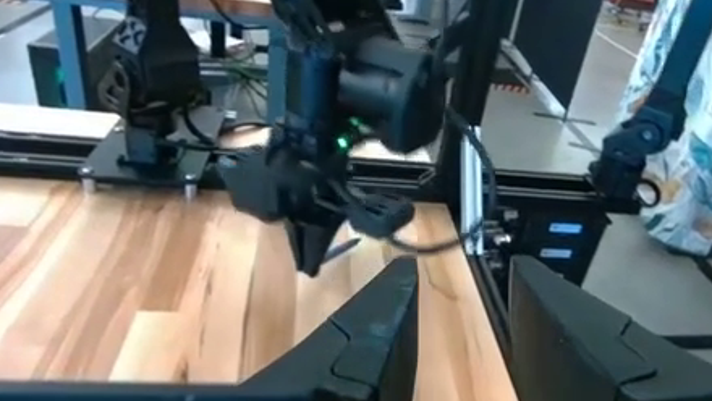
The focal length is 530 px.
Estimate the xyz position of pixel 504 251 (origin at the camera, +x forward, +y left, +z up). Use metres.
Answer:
(0.712, -0.206, -0.071)

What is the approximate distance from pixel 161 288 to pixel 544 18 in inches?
140.95

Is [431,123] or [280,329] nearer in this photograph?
[431,123]

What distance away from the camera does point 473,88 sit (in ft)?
1.941

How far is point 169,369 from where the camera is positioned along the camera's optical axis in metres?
0.425

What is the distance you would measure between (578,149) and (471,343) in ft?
8.894

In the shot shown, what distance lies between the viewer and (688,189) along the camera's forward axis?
2.042 meters

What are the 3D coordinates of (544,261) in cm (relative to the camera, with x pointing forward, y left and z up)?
(71.5, -26.6, -8.6)

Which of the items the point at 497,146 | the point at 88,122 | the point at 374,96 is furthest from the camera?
the point at 497,146

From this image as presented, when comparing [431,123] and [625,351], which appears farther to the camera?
[431,123]

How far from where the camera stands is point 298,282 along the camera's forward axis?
1.716 ft

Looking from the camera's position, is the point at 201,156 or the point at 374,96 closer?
the point at 374,96

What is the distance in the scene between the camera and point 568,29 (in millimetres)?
3211

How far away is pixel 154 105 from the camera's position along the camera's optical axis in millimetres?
598

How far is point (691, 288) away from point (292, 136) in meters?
2.079

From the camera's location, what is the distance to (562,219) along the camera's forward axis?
687mm

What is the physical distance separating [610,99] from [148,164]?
3545 millimetres

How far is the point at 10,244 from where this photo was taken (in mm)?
532

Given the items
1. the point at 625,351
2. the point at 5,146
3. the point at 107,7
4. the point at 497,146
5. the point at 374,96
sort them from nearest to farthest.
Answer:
1. the point at 625,351
2. the point at 374,96
3. the point at 5,146
4. the point at 107,7
5. the point at 497,146

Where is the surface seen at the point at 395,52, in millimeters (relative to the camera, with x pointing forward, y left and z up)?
(371, -29, 105)

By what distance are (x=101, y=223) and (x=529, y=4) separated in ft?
12.239

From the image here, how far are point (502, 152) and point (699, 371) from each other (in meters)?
2.765

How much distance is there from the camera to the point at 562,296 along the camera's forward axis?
80 millimetres
